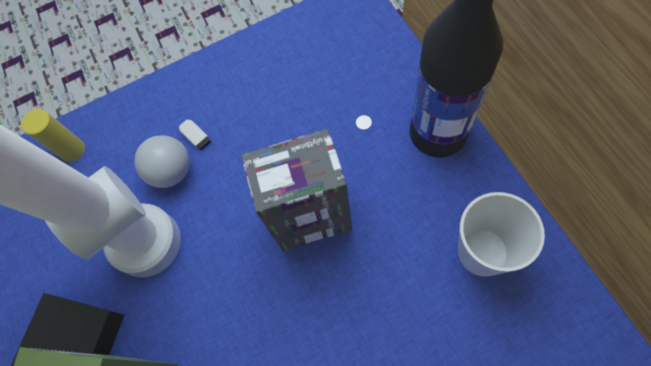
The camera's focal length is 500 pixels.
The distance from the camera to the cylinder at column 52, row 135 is 62.2 centimeters.
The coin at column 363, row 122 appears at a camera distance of 66.3 centimeters.
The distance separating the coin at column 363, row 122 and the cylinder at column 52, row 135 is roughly 39.6 centimeters.
